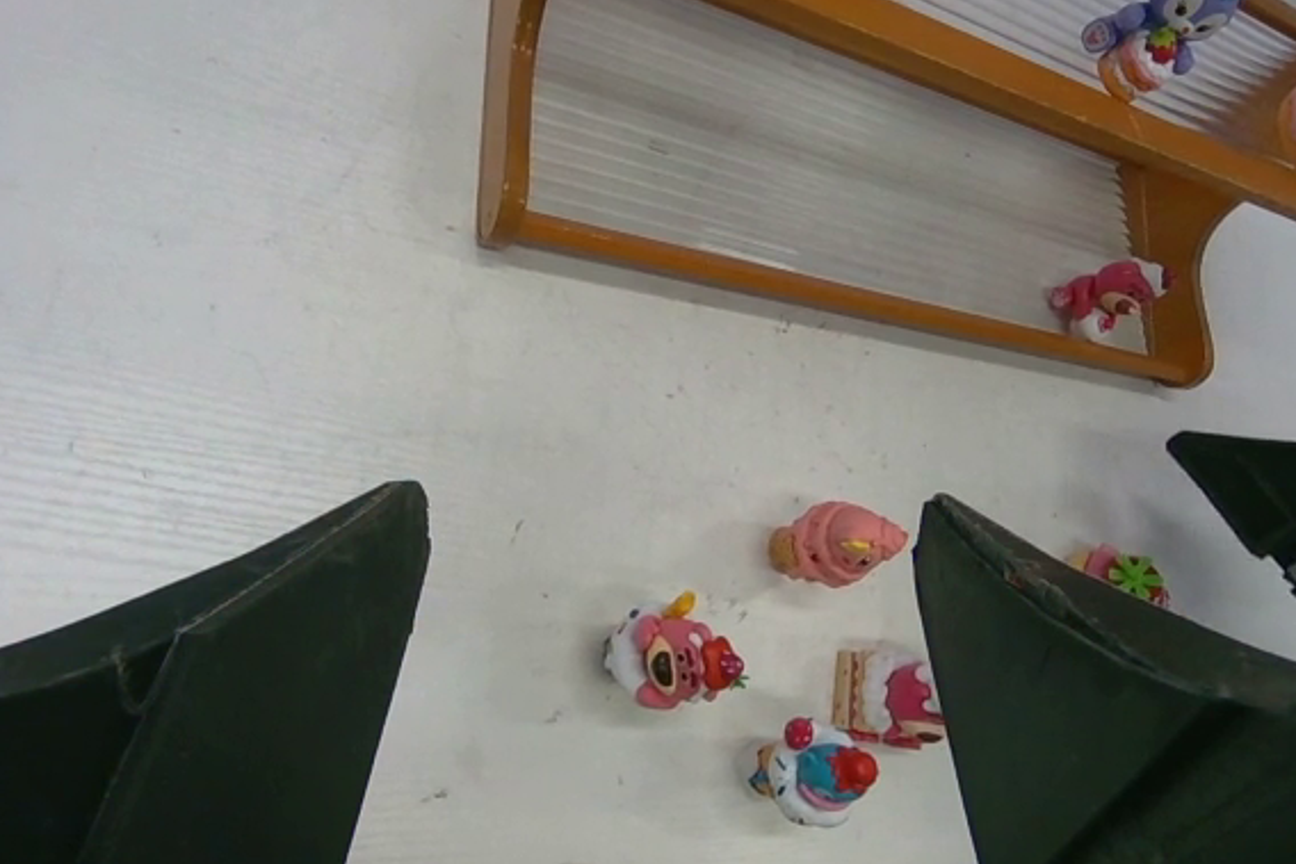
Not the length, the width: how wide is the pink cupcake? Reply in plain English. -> From the image, the width of the pink cupcake is estimated at 4 centimeters.
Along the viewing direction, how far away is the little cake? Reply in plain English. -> The distance between the lens and the little cake is 41 centimeters.
